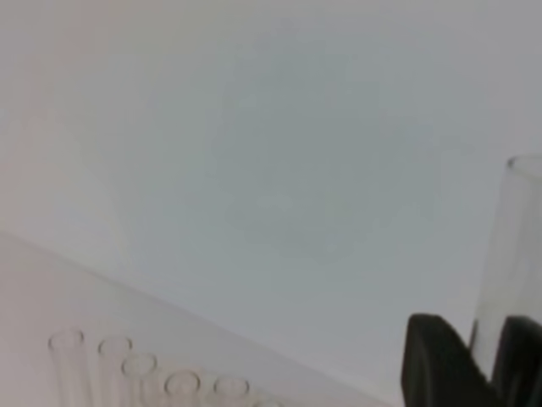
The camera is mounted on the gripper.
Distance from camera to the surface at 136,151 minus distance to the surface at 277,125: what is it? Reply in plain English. The range offset of the surface at 136,151 beyond the surface at 277,125 is 0.062 m.
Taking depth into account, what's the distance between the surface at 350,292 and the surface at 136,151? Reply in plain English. The estimated distance from the surface at 136,151 to the surface at 350,292 is 0.214 m.
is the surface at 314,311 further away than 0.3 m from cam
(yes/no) yes
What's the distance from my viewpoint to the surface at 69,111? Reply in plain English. The camera sees the surface at 69,111 at a depth of 0.457 m.
